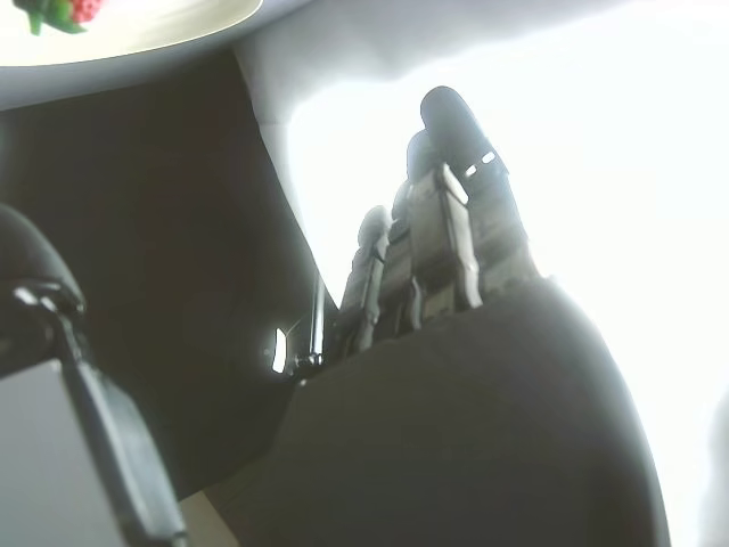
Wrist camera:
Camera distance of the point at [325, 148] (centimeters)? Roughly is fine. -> approximately 54 cm
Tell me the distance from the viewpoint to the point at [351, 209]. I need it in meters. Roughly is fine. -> approximately 0.56 m
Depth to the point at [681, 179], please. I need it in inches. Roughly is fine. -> approximately 12 in
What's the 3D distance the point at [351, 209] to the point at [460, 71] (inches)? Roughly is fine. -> approximately 10 in
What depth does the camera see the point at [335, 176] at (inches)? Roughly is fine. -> approximately 22 in
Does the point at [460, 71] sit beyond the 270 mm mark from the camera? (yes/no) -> yes
